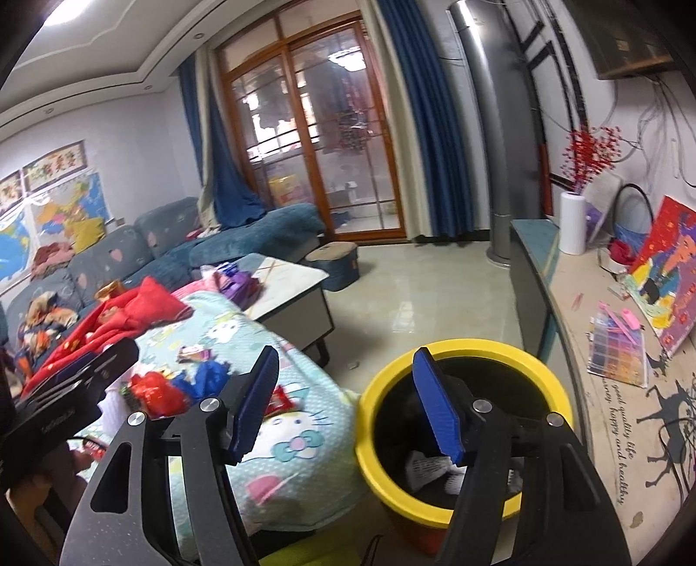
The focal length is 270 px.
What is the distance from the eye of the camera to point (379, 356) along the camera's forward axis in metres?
1.125

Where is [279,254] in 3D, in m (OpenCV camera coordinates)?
(-0.490, -0.229, 1.912)

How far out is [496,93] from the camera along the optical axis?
104.2 centimetres

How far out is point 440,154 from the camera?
1588 millimetres

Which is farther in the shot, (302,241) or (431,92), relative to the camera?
(302,241)

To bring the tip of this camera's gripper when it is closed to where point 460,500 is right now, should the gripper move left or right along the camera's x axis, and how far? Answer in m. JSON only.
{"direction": "right", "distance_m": 0.026}

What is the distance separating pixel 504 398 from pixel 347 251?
1.433m

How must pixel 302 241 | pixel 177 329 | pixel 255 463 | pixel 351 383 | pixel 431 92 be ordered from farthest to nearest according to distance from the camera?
pixel 302 241, pixel 431 92, pixel 351 383, pixel 177 329, pixel 255 463

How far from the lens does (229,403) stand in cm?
7.8

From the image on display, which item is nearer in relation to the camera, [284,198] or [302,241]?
[302,241]

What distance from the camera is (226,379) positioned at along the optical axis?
29.8cm

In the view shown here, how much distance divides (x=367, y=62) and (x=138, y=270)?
9.587 feet

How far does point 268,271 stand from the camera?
1106mm

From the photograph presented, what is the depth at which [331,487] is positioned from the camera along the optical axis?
0.718 ft

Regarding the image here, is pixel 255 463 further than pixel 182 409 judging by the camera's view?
No

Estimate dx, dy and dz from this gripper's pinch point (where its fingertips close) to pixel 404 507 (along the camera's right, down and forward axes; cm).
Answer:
(5.3, 16.8, 4.9)

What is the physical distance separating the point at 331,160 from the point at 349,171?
0.684 ft

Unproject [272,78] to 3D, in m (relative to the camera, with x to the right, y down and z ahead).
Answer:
(-0.733, -2.085, 2.010)

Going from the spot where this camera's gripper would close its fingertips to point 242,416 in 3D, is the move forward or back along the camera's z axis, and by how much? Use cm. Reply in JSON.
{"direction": "back", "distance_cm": 5.6}

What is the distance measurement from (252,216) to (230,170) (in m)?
0.655

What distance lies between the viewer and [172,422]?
0.219ft

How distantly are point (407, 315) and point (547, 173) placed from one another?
129.7cm

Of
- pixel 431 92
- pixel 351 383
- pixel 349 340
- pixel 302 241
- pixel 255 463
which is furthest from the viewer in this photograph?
pixel 302 241

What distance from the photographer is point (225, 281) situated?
845mm

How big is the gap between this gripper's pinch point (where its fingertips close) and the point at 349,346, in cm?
112.0

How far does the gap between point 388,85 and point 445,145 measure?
59.3cm

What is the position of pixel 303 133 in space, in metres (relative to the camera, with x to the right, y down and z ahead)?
(-0.395, -1.433, 2.197)
